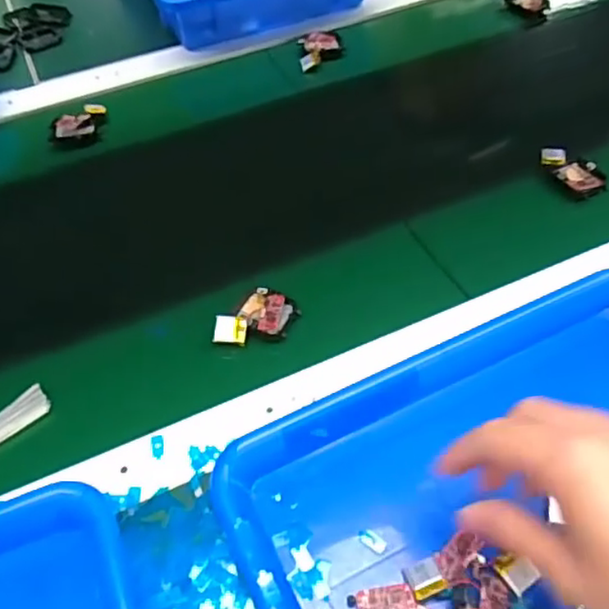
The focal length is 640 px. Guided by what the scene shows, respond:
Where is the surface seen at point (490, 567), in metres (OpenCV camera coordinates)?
(0.101, 0.144, 0.348)

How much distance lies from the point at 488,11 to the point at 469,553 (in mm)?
589

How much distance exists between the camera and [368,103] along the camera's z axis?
1.115m

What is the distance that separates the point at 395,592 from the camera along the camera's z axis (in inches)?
13.39

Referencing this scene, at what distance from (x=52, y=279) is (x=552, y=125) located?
88.8 centimetres

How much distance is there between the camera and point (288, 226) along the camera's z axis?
78.4 centimetres

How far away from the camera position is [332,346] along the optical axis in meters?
0.451

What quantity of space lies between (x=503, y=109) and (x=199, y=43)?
656 millimetres

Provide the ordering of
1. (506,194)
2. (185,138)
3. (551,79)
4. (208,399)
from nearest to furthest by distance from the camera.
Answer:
(208,399) → (506,194) → (185,138) → (551,79)

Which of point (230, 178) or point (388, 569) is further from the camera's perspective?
point (230, 178)

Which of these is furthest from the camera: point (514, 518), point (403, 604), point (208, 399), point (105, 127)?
point (105, 127)

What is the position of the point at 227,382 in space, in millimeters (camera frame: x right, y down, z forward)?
(-54, 55, 449)

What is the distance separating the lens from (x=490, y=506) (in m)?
0.299

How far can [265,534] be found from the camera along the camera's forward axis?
36.2 cm

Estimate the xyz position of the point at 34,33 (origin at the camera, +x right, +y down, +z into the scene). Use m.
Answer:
(-0.298, -0.300, 0.705)

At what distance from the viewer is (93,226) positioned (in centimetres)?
68.5

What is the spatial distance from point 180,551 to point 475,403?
0.207m

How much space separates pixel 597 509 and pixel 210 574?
0.693 ft

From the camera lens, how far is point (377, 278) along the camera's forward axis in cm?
48.6

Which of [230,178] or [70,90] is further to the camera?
[230,178]

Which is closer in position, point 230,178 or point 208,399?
point 208,399

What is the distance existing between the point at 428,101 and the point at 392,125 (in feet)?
0.238

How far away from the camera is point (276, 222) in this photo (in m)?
0.779
